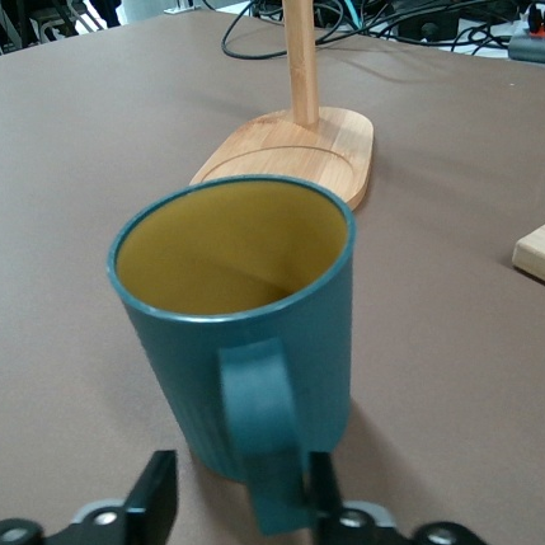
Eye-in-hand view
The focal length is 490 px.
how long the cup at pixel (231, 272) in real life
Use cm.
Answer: 11.7 centimeters
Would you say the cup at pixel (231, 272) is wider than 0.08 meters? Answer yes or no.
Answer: No
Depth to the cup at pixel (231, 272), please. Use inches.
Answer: 8.4 inches
